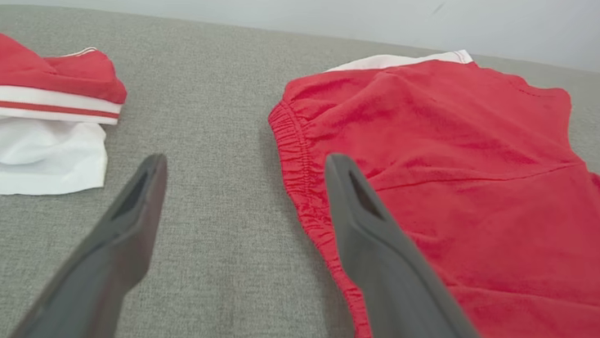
> How much distance separates the camera from point (9,69)? A rough figure will do.
20 cm
> From this vantage point, how far off is point (574,263)? A rough figure will do.
26 cm
> please estimate depth for point (150,127)
A rough figure will do.
26 cm
